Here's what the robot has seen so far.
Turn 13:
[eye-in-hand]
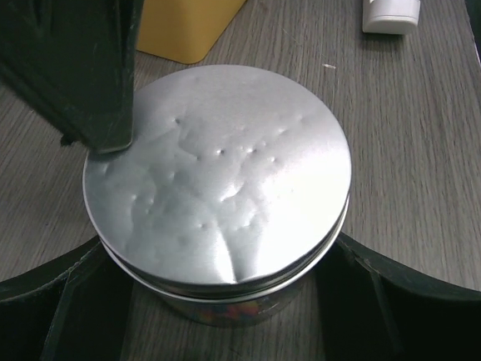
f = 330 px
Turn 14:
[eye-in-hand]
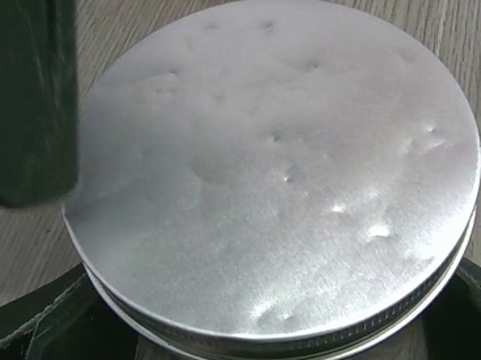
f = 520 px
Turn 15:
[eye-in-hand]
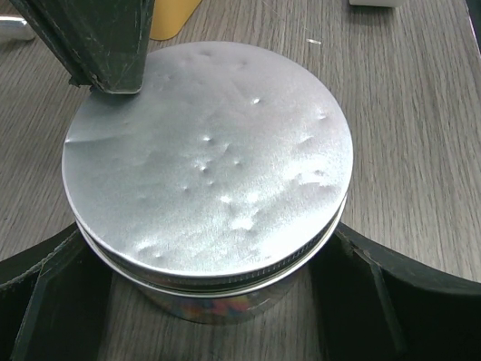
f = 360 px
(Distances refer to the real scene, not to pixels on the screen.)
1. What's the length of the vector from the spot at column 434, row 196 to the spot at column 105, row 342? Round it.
The spot at column 434, row 196 and the spot at column 105, row 342 are 15cm apart.
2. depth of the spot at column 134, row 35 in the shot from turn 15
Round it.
The depth of the spot at column 134, row 35 in the shot from turn 15 is 10cm.
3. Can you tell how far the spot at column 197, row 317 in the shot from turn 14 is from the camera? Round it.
In camera coordinates, the spot at column 197, row 317 in the shot from turn 14 has a depth of 8cm.
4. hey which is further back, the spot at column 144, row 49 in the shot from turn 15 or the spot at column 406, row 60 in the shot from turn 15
Looking at the spot at column 144, row 49 in the shot from turn 15 and the spot at column 406, row 60 in the shot from turn 15, the one further back is the spot at column 406, row 60 in the shot from turn 15.
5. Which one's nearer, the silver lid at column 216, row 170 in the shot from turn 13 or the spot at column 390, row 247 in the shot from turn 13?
In the comparison between the silver lid at column 216, row 170 in the shot from turn 13 and the spot at column 390, row 247 in the shot from turn 13, the closer to the camera is the silver lid at column 216, row 170 in the shot from turn 13.
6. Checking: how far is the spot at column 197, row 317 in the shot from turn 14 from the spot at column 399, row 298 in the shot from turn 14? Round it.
Taking depth into account, the spot at column 197, row 317 in the shot from turn 14 and the spot at column 399, row 298 in the shot from turn 14 are 3cm apart.
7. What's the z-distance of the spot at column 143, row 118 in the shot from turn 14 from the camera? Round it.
Judging by eye, the spot at column 143, row 118 in the shot from turn 14 is 11cm from the camera.
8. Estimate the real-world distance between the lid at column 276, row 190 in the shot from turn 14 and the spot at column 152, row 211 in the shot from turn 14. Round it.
The vector from the lid at column 276, row 190 in the shot from turn 14 to the spot at column 152, row 211 in the shot from turn 14 has a length of 2cm.
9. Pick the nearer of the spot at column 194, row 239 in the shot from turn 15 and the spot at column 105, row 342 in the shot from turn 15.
Between the spot at column 194, row 239 in the shot from turn 15 and the spot at column 105, row 342 in the shot from turn 15, the lens is nearest to the spot at column 194, row 239 in the shot from turn 15.
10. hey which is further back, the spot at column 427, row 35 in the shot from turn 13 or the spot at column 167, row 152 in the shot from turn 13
Between the spot at column 167, row 152 in the shot from turn 13 and the spot at column 427, row 35 in the shot from turn 13, the one that lies farther from the camera is the spot at column 427, row 35 in the shot from turn 13.
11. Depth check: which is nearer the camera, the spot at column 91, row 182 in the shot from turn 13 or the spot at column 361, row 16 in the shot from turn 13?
Of the spot at column 361, row 16 in the shot from turn 13 and the spot at column 91, row 182 in the shot from turn 13, the one nearer the lens is the spot at column 91, row 182 in the shot from turn 13.
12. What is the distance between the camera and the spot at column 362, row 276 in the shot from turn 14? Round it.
The spot at column 362, row 276 in the shot from turn 14 lies at roughly 8cm from the camera.
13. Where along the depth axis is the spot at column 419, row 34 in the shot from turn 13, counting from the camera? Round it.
Seen from the camera, the spot at column 419, row 34 in the shot from turn 13 lies at a depth of 23cm.
